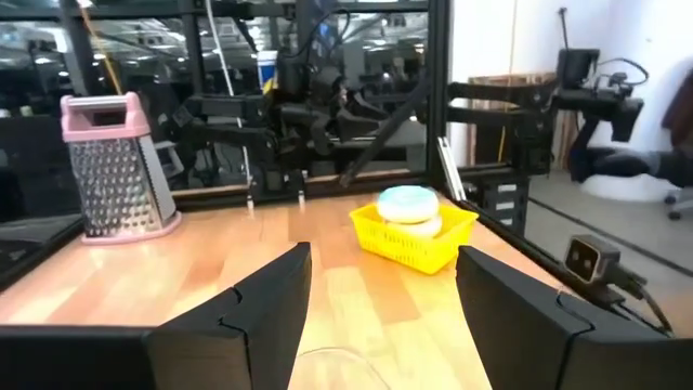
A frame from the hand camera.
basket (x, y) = 413,232
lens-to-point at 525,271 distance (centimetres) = 45.3
